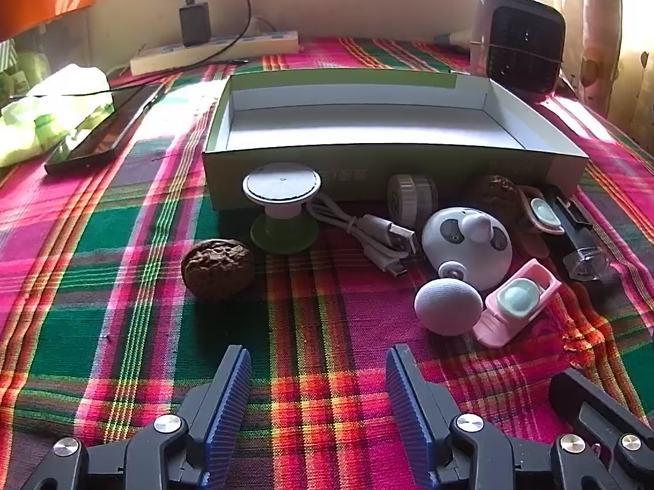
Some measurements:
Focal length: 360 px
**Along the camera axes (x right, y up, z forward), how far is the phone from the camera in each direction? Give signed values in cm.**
(-20.4, 12.7, 27.7)

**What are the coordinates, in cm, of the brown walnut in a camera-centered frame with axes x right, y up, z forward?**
(-3.8, -0.1, 13.1)

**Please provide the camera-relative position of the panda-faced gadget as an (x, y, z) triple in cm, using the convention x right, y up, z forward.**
(6.5, 0.8, 14.7)

